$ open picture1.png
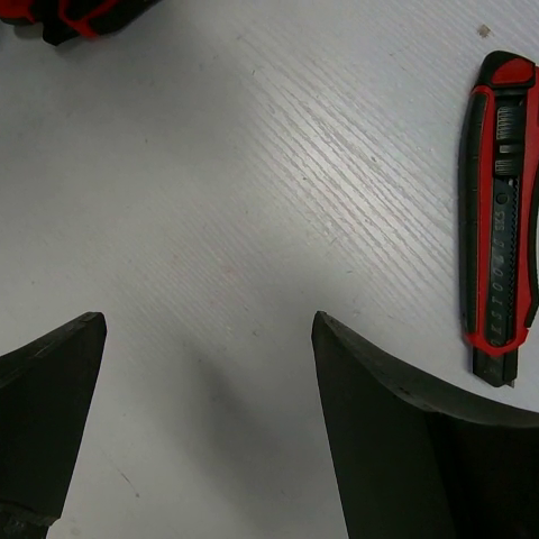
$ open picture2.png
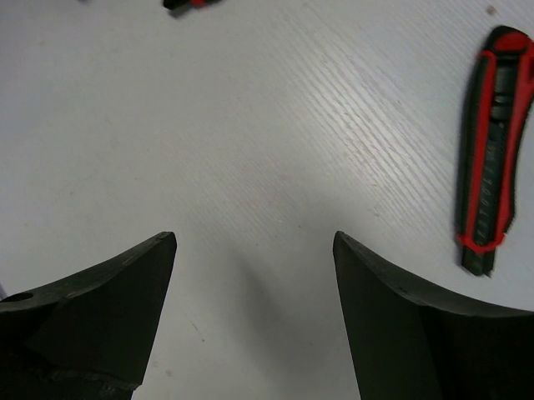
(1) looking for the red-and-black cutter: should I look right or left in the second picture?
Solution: right
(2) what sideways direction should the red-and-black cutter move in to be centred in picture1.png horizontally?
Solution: left
